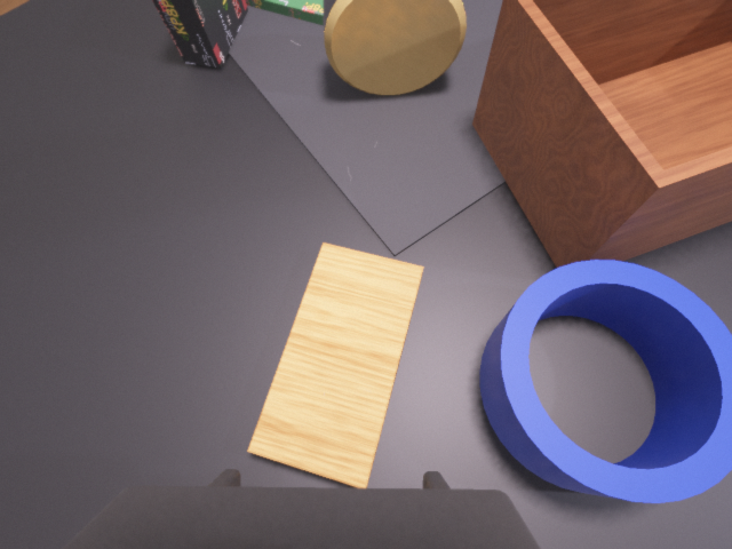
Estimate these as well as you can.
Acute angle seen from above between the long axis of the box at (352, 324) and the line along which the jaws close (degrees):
74
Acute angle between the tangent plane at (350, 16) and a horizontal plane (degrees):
90
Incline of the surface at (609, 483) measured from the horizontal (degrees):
0
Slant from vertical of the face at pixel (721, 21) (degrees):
0
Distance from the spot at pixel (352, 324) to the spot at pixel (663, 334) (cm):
15
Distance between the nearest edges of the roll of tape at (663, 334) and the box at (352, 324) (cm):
4
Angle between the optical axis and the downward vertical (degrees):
23
